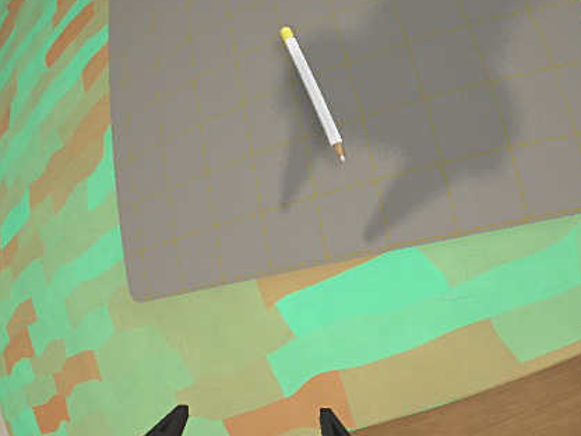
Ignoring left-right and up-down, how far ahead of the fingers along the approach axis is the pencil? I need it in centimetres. about 11.9 cm
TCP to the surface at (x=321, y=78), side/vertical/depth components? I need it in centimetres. right 3.5 cm; up 15.3 cm; forward 12.4 cm
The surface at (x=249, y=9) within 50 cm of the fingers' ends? yes
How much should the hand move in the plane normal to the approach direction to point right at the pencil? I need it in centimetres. right 2.9 cm; up 14.3 cm
